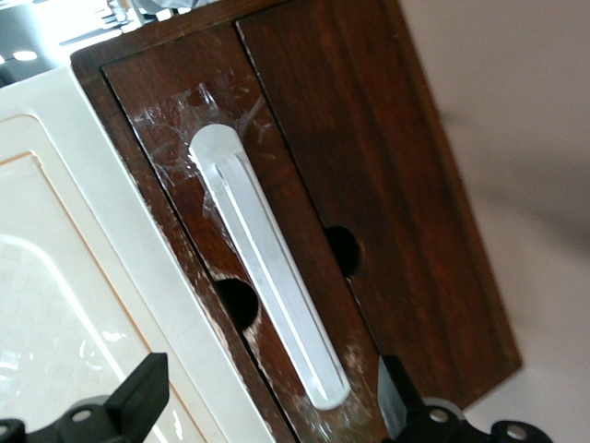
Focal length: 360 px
Prompt: To grab the white handle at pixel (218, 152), do I steer left or right? Answer in JSON.
Response: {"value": "left"}

Prompt: The white handle — how far ahead of the fingertips along the approach axis, in centimetres? A rough figure will do. Answer in JSON.
Response: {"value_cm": 6}

